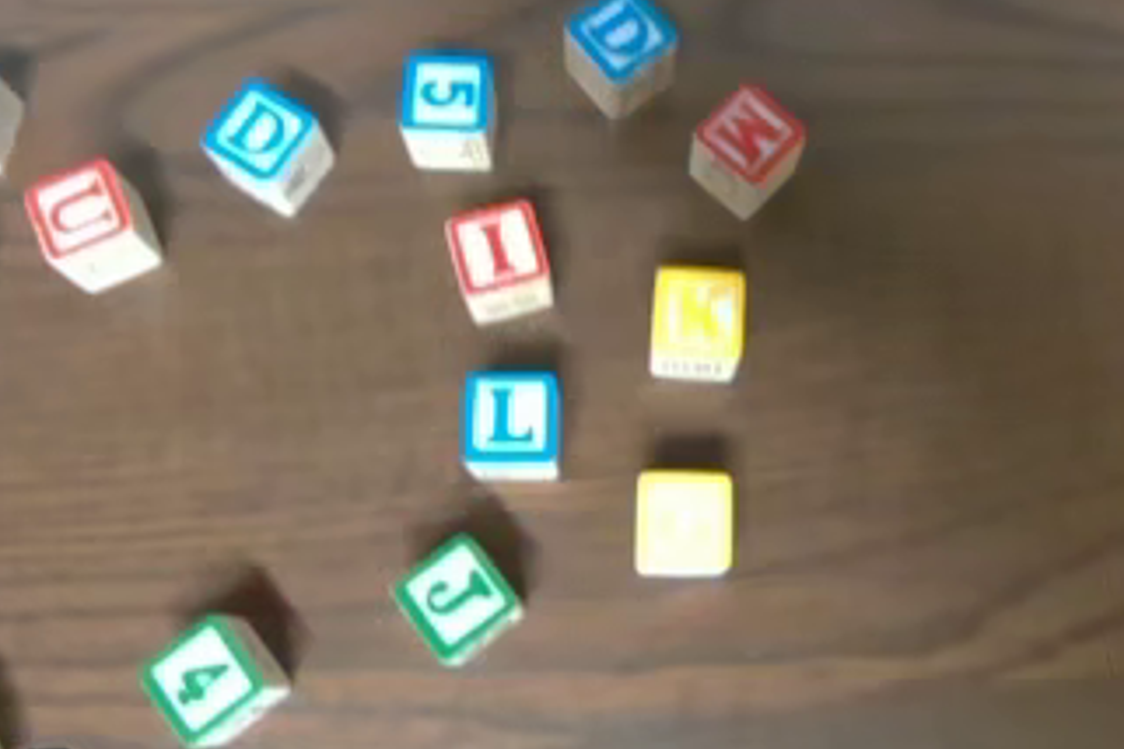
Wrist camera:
the blue cube at <509, 400> aperture needed:
3 cm
lens-to-blue cube at <509, 400> distance:
37 cm
